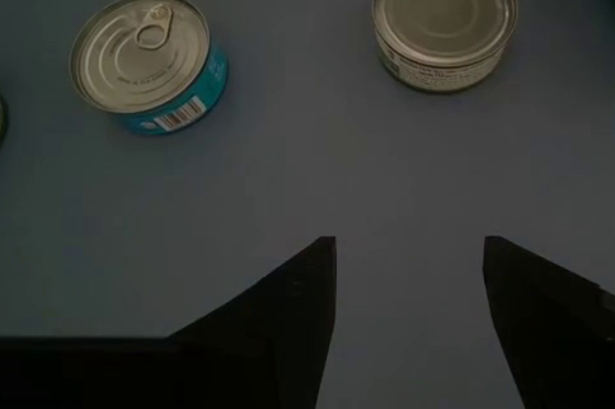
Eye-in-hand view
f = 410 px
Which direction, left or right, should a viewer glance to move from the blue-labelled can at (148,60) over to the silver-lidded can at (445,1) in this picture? Right
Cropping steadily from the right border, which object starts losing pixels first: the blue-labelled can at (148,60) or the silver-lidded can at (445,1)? The silver-lidded can
